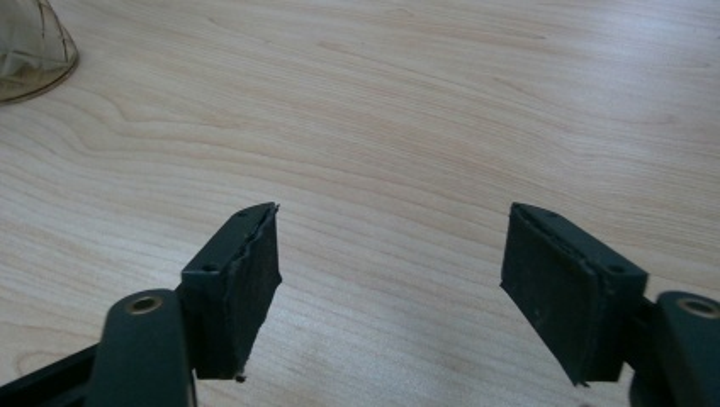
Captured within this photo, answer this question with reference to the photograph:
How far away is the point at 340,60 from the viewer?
9.33 inches

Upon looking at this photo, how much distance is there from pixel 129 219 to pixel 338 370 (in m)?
0.12

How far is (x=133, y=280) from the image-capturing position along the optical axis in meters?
0.15

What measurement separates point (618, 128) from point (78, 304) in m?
0.27

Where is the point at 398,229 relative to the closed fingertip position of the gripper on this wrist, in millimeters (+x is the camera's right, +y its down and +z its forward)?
(8, 5, 50)

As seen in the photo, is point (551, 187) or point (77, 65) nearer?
point (551, 187)

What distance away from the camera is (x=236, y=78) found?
8.95 inches

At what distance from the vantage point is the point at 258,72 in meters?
0.23

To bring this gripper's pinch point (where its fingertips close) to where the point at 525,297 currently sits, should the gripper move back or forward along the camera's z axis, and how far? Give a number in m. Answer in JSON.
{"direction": "back", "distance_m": 0.020}

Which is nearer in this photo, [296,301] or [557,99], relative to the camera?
[296,301]

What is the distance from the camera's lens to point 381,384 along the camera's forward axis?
0.13 m

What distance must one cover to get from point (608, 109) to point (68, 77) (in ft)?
1.07

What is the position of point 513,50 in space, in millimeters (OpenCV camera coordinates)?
(101, -101, 241)

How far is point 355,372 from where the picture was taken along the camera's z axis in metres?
0.13

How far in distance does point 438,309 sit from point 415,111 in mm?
114

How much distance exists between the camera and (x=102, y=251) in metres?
0.16

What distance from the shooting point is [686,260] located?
5.98 inches

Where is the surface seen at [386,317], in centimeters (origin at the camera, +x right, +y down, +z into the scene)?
(1.0, 4.4, 14.0)

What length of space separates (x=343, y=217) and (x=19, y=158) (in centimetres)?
17.5

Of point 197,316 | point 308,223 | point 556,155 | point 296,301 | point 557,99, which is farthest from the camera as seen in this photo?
point 557,99

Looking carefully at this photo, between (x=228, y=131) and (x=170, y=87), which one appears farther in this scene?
(x=170, y=87)

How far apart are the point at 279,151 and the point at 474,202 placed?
10.0 centimetres

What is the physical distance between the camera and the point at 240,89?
22.1cm

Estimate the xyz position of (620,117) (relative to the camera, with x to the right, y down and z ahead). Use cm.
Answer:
(14.4, -4.7, 20.2)

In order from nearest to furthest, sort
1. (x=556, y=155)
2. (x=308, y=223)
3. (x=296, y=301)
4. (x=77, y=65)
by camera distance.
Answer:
(x=296, y=301) < (x=308, y=223) < (x=556, y=155) < (x=77, y=65)

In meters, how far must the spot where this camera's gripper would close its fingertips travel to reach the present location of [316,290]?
0.05

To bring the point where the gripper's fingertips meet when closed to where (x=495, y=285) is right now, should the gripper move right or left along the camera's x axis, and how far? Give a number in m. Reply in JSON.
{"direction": "right", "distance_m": 0.045}
